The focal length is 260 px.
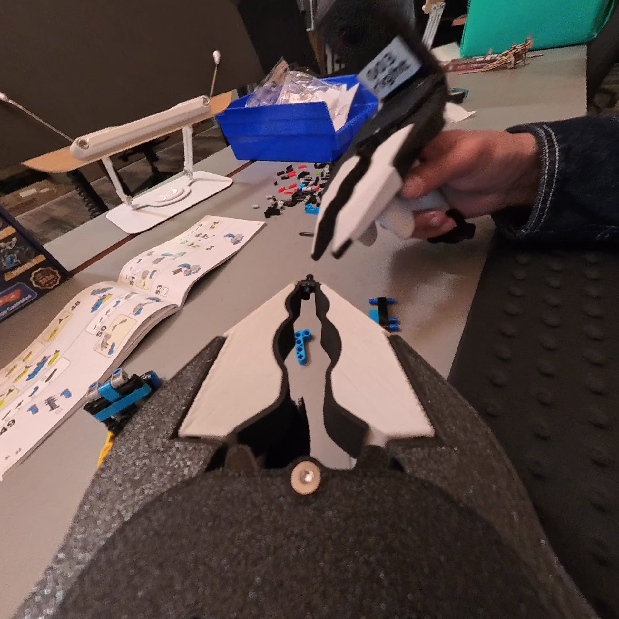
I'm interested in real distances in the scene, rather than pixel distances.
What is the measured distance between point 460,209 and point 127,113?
0.453m

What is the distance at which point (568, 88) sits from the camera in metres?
0.585

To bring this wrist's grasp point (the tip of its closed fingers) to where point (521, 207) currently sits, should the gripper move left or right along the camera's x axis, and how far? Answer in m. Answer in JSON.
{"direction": "right", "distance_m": 0.195}

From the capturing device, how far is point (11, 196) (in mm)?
3003

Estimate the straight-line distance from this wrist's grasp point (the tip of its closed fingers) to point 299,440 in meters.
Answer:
0.111

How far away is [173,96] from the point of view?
396 millimetres

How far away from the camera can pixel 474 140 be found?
0.192 m

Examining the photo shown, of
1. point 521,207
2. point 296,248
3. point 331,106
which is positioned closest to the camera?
point 521,207

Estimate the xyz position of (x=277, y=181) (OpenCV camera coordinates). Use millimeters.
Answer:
(-63, -249, 503)

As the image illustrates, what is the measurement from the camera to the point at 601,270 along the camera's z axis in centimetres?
21.2

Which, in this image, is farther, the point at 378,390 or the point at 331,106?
the point at 331,106

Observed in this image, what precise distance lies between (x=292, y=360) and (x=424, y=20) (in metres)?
2.233

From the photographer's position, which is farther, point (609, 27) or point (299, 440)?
point (609, 27)

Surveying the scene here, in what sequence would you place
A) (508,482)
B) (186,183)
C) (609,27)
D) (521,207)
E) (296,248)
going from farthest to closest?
(609,27)
(186,183)
(296,248)
(521,207)
(508,482)

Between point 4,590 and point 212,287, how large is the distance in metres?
0.258

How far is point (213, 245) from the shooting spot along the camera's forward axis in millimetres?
371

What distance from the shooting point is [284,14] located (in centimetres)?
123.0

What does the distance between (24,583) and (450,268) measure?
0.394 m

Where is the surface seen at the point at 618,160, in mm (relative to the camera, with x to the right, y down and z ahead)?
(232, -112, 195)

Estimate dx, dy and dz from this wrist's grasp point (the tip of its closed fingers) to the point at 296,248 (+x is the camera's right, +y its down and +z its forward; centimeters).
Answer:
(-1.8, -6.6, 18.9)

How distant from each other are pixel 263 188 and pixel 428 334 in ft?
1.348

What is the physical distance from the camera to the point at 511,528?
0.158 feet

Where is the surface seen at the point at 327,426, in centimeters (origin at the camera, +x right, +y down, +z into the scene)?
(0.6, 3.5, 7.9)

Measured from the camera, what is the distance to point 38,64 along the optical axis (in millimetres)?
311

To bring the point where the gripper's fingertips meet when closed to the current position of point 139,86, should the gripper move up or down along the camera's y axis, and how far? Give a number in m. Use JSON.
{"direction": "up", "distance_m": 0.302}

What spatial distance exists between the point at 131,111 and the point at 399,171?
0.417 m
